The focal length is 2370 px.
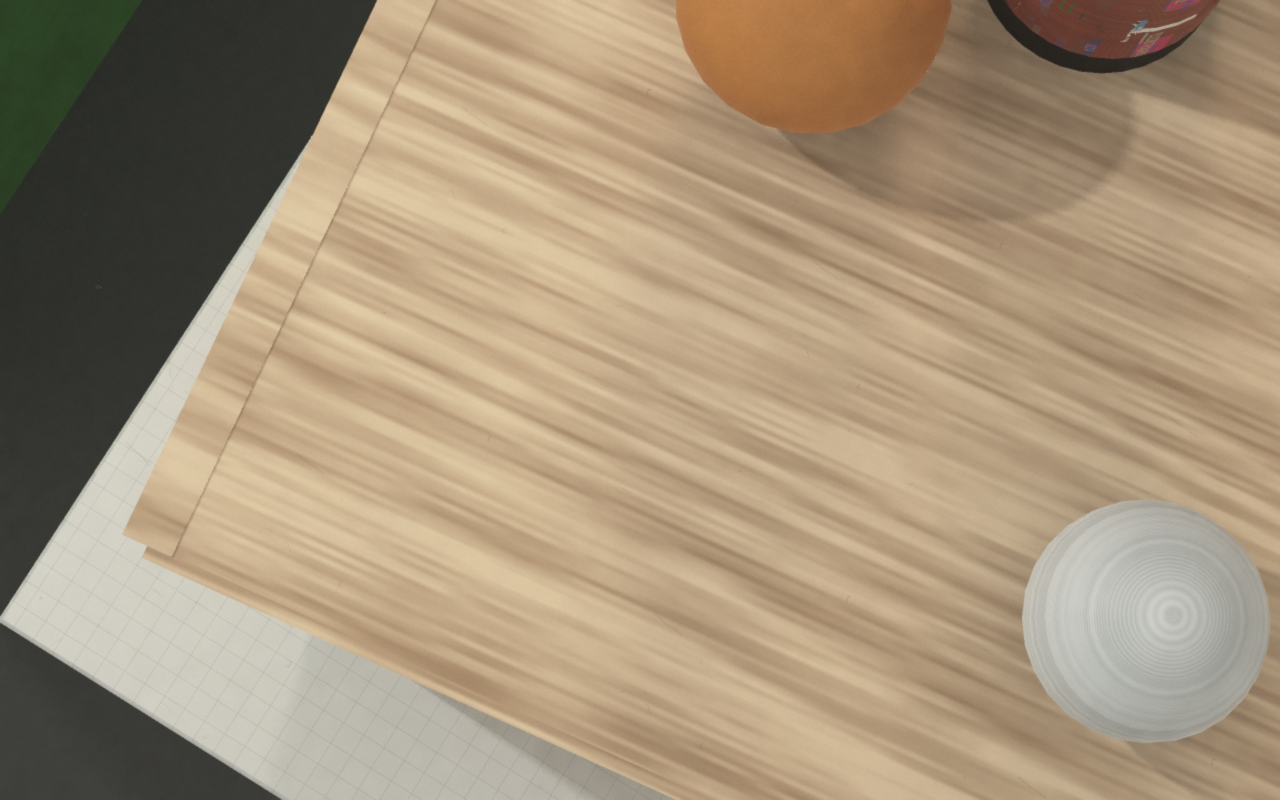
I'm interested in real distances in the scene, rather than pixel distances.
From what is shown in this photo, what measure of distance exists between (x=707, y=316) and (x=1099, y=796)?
0.166 metres

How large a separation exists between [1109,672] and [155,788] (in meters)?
1.185

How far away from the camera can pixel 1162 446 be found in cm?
64.5

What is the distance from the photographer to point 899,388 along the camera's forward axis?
25.48 inches

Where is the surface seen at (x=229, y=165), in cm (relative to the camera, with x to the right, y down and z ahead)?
(-29.7, -17.0, 171.8)

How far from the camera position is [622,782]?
1034 mm

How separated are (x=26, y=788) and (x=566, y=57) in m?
1.139

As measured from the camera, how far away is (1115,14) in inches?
23.90

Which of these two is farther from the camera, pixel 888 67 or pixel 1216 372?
pixel 1216 372

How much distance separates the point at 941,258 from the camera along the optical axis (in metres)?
0.652

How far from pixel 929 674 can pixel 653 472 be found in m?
0.092

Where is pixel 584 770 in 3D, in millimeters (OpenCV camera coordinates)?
(-24, 162, 1035)

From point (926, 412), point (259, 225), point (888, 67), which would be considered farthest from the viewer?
point (259, 225)

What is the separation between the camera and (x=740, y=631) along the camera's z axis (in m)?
0.638

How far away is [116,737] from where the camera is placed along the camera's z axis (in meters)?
1.662

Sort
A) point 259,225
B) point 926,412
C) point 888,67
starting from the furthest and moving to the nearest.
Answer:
point 259,225
point 926,412
point 888,67

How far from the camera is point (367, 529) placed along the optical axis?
641mm

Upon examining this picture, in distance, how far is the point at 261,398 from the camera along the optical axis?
646 millimetres

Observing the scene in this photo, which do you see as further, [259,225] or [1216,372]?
[259,225]

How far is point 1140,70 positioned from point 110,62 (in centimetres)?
120.0

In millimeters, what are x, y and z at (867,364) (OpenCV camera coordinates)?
(62, -10, 648)

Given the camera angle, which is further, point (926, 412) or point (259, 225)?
point (259, 225)

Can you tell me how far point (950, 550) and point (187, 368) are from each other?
50.8 cm
